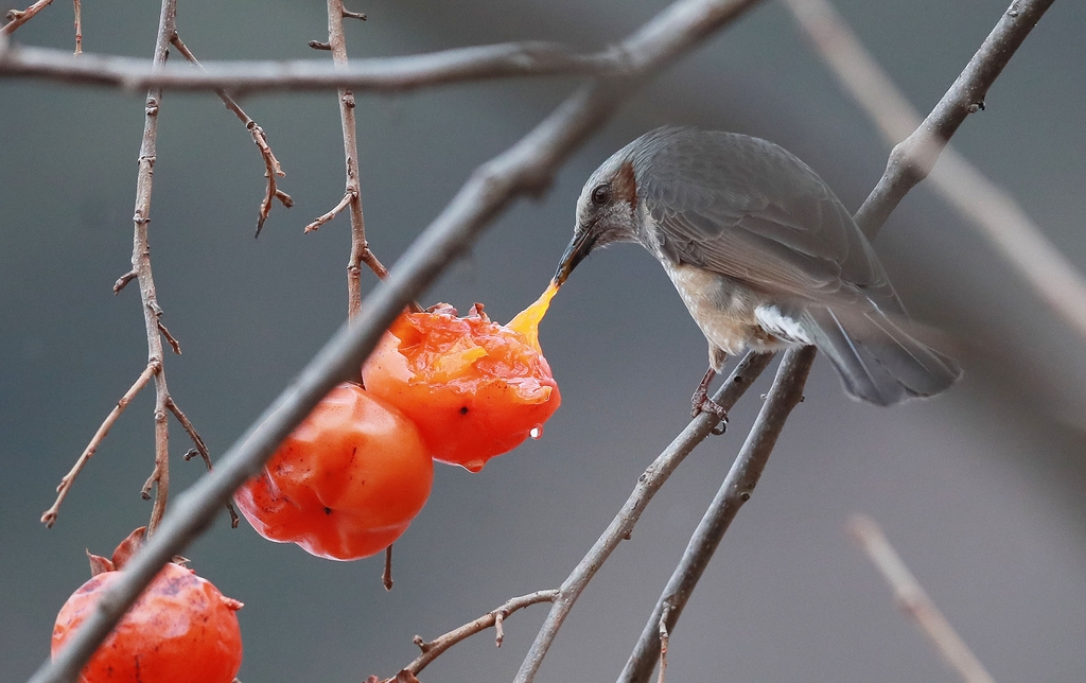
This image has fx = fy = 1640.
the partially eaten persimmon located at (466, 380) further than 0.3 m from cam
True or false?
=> true
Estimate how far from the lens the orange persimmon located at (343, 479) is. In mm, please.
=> Depth: 472 mm.
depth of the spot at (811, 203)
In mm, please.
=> It's roughly 722 mm from the lens.
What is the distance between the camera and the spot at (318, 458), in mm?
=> Approximately 471 mm.
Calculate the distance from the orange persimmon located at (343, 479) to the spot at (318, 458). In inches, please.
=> roughly 0.4 in
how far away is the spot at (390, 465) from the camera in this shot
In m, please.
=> Somewhere near 0.474 m.
